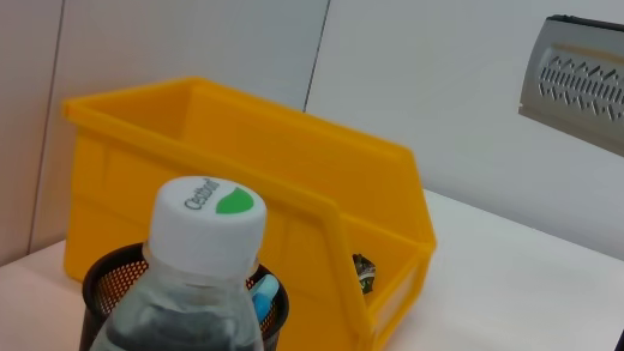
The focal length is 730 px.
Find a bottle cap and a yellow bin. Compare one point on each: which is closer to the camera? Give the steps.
Bottle cap: pixel (208, 227), depth ≈ 19.8 cm
Yellow bin: pixel (341, 189), depth ≈ 52.9 cm
Comparison: 19.8 < 52.9
Closer to the camera: bottle cap
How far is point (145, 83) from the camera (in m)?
0.566
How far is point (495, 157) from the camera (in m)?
0.813
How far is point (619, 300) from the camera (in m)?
0.651
